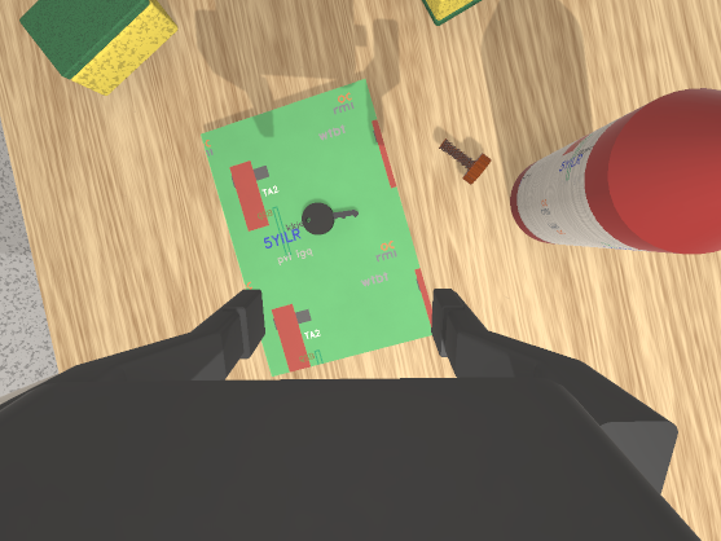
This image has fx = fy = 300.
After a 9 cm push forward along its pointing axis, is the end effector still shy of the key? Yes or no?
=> yes
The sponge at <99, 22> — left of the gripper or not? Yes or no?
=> yes
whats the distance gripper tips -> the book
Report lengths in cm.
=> roughly 12.4 cm
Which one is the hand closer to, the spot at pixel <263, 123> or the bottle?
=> the bottle
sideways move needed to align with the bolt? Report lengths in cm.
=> 8.5 cm to the right
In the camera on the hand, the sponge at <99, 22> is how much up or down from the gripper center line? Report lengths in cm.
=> 16.6 cm up
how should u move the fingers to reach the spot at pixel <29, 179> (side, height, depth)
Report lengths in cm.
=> 30.8 cm to the left / 4.8 cm up / 17.6 cm forward
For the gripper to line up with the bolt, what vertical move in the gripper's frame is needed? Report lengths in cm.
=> 5.9 cm up
